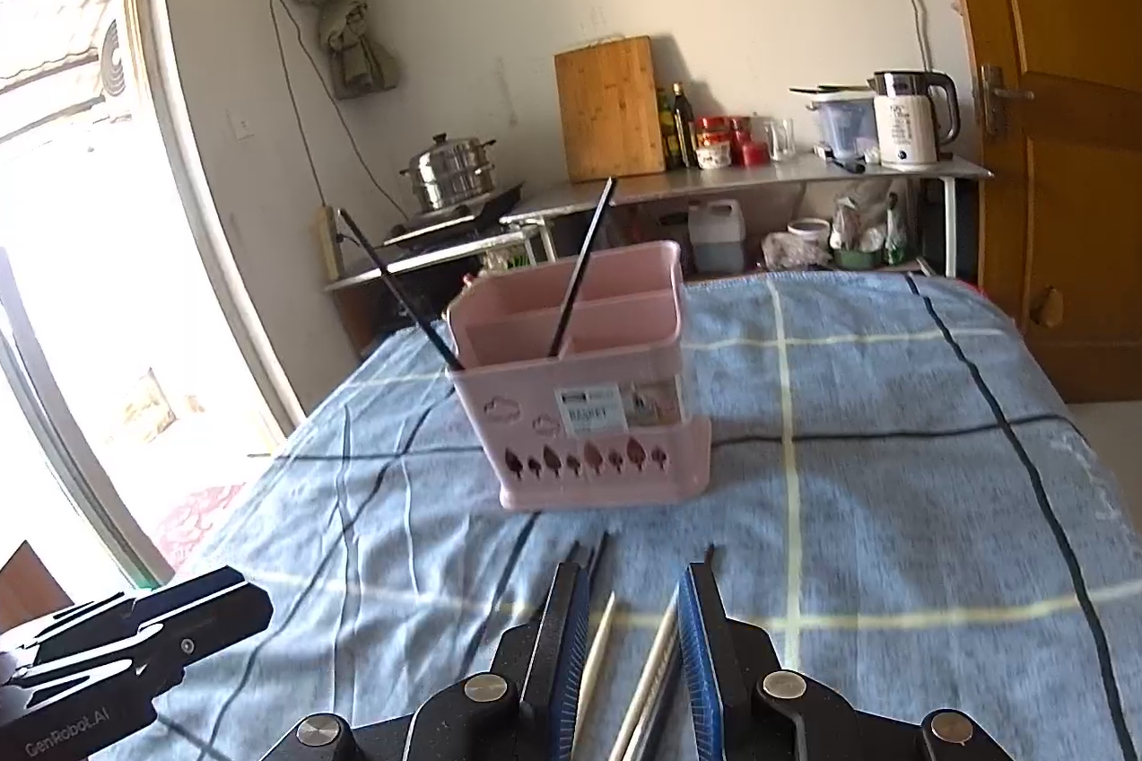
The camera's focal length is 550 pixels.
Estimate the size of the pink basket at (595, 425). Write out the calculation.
True size ~ 17.2 cm
Edges: (556, 262), (599, 506)
Size in pixels = sqrt((599 - 556)**2 + (506 - 262)**2) = 248 px
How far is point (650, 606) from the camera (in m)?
0.285
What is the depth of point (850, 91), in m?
1.108
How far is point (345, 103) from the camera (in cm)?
142.2
